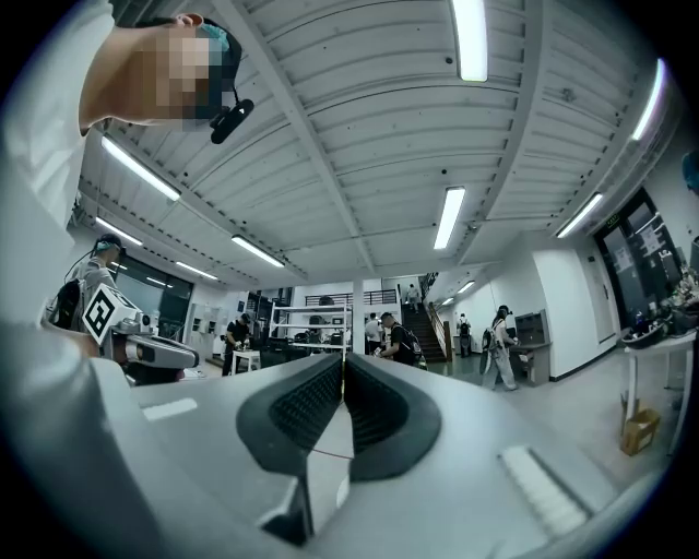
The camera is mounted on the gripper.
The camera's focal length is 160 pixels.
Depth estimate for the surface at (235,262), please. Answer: 13.1 ft
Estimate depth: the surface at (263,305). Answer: 16.9 ft
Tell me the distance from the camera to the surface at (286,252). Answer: 11.7 ft
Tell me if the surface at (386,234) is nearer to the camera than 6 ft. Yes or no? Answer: No
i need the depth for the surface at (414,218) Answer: 8.3 ft
